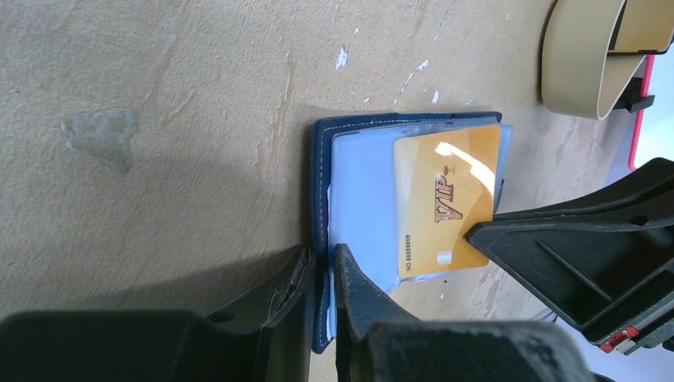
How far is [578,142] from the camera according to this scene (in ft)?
1.358

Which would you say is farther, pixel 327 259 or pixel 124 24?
pixel 327 259

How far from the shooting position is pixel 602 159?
0.550 meters

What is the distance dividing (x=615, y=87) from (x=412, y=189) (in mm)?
244

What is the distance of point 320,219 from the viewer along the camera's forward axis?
14.0cm

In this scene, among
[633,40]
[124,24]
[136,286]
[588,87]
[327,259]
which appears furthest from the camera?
[633,40]

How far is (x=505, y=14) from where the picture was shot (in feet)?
0.675

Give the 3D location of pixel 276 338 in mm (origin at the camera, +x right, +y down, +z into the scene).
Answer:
(-11, 25, 60)

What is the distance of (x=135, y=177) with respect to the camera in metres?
0.096

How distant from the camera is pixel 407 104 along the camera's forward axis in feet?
0.553

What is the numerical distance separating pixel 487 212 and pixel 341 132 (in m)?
0.104

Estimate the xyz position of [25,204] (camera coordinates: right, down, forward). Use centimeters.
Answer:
(-7.7, 0.2, 8.2)

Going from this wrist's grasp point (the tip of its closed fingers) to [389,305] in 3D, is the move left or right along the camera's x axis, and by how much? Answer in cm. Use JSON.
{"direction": "right", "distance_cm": 1.9}

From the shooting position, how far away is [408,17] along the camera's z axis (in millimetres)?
151

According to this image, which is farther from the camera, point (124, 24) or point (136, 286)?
point (136, 286)

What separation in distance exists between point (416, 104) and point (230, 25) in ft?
0.332

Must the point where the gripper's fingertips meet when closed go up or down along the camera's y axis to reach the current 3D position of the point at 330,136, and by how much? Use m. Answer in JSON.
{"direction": "up", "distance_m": 0.047}

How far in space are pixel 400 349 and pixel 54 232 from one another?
98mm

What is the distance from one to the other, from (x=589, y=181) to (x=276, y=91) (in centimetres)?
58.5

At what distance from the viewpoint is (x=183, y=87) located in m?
0.098

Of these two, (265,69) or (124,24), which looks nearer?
(124,24)

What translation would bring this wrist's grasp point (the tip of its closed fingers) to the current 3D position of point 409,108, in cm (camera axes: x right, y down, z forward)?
(4.1, -6.8, 2.3)

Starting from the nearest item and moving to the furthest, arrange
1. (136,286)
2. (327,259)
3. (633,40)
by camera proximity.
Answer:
(136,286) < (327,259) < (633,40)

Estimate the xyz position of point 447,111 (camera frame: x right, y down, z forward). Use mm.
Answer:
(60, -47, 195)

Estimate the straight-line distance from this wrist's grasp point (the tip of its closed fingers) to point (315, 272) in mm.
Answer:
10

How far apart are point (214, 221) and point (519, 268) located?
0.543 feet

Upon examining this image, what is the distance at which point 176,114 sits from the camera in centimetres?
9.8
